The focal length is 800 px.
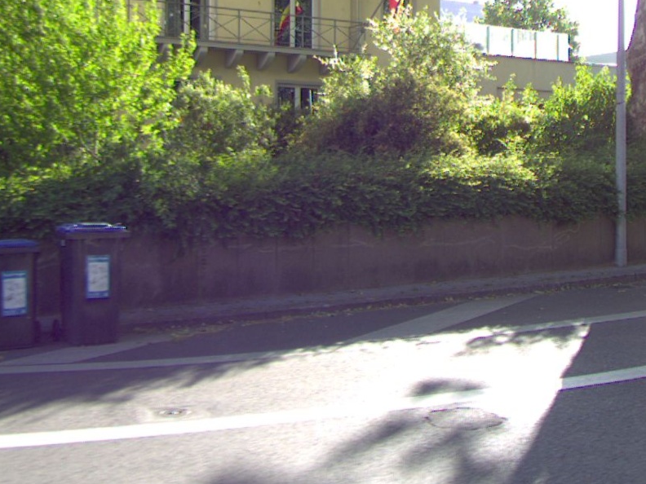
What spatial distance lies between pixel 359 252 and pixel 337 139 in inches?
140

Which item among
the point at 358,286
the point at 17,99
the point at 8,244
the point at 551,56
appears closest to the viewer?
the point at 8,244

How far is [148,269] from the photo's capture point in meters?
8.90

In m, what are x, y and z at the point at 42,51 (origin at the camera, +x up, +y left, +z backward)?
(1.95, 2.99, -8.49)

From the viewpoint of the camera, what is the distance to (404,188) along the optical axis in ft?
34.5

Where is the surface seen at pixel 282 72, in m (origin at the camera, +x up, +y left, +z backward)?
(5.13, 1.27, -24.84)

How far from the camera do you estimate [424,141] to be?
1248cm

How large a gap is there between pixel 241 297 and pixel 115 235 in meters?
2.25

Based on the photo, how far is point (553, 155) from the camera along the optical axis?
12941 millimetres

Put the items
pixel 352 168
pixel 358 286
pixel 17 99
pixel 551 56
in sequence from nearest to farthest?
pixel 17 99 < pixel 358 286 < pixel 352 168 < pixel 551 56

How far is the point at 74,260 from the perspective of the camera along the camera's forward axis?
24.1 feet

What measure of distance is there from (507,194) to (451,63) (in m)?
5.28

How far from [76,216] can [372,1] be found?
2008 centimetres

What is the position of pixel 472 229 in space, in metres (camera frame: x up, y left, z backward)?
(0.17, -2.06, -11.02)

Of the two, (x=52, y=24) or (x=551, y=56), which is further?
(x=551, y=56)

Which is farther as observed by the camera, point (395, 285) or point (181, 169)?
point (395, 285)

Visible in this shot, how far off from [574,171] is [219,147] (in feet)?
17.9

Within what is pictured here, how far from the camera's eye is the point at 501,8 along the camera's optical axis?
44.2 m

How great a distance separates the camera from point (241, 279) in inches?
371

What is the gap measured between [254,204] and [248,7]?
1635cm

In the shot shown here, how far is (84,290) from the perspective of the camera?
7.36 meters

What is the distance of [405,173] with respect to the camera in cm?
1090

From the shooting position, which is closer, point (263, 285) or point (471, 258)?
point (263, 285)
